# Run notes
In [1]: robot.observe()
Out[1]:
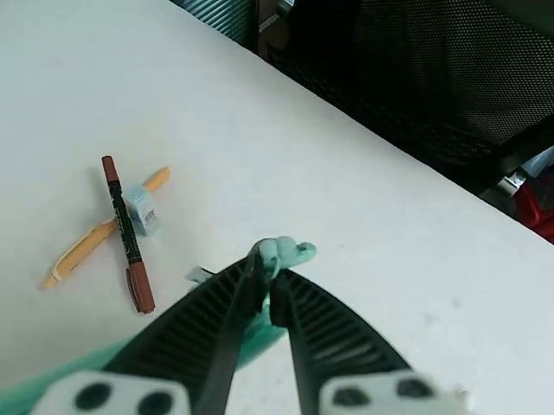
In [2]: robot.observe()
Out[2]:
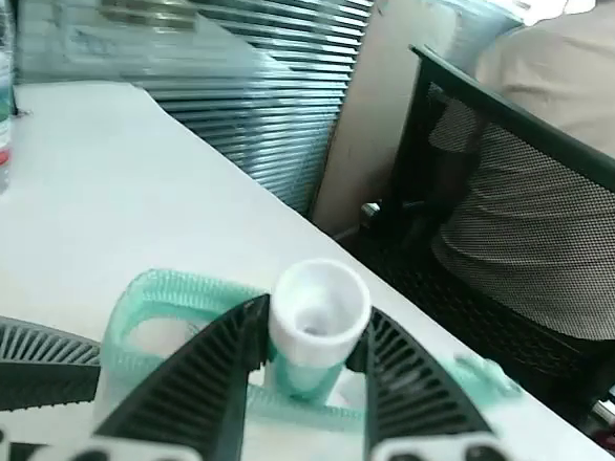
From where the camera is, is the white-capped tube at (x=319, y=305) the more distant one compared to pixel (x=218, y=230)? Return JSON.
{"estimate": false}
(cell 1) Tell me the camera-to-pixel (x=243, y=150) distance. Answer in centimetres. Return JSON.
{"estimate_cm": 36.8}
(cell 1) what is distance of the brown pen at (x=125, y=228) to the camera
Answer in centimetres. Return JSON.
{"estimate_cm": 29.4}
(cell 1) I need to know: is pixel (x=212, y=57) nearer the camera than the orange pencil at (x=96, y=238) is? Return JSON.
{"estimate": false}
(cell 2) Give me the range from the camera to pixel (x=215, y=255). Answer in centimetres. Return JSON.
{"estimate_cm": 40.8}
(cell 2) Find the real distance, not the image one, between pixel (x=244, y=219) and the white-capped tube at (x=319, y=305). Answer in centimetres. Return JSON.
{"estimate_cm": 34.2}
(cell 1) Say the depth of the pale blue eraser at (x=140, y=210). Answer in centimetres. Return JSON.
{"estimate_cm": 30.3}
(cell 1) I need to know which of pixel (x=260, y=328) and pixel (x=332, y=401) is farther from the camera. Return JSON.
{"estimate": "pixel (x=260, y=328)"}
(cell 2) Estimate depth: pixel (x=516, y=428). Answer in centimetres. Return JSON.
{"estimate_cm": 38.3}
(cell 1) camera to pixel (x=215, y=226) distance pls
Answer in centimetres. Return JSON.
{"estimate_cm": 33.4}
